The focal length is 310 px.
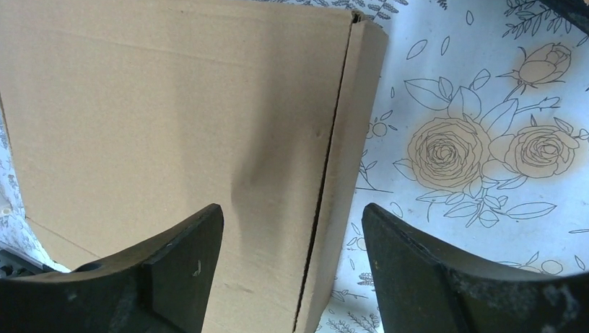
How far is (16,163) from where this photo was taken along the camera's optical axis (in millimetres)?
244

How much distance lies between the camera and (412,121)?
0.17 m

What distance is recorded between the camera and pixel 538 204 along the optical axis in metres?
0.15

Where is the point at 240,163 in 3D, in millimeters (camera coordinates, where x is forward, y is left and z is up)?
(146, 25, 1)

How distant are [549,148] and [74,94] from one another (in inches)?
10.18

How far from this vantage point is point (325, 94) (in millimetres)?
118

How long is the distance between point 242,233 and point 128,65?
0.342 feet

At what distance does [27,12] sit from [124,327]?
211 millimetres

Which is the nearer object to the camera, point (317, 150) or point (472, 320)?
point (472, 320)

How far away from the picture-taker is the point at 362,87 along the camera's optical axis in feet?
0.43

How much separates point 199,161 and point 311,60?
0.253 feet

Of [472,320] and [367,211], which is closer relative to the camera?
[472,320]

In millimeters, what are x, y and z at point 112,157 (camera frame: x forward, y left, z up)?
(189, 111, 5)

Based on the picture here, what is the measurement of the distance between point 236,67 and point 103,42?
8.5 cm

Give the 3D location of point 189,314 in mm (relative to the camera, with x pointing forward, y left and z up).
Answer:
(101, 35, -49)

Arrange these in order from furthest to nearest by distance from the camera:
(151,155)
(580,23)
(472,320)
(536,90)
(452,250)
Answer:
(151,155), (536,90), (580,23), (452,250), (472,320)

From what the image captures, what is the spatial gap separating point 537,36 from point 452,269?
0.13 metres

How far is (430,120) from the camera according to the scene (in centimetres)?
16.7

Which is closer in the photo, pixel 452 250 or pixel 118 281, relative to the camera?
pixel 118 281

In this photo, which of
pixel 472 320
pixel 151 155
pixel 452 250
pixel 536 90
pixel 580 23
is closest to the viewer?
pixel 472 320

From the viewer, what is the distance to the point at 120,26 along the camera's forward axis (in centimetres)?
15.3

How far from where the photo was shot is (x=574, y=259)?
15.2cm

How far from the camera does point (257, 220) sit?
15.3 centimetres
